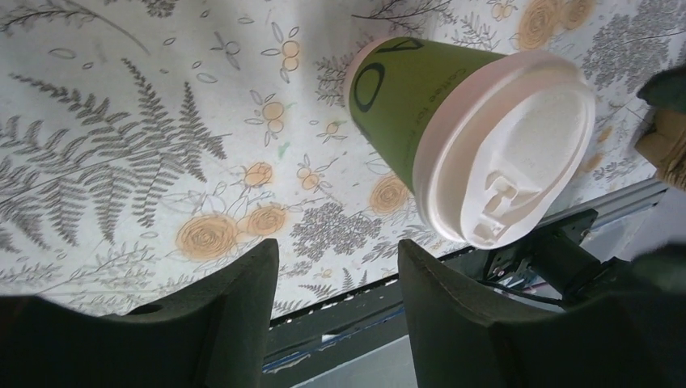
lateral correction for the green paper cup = right
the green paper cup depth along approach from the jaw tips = 21 millimetres
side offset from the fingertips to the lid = right 62 millimetres
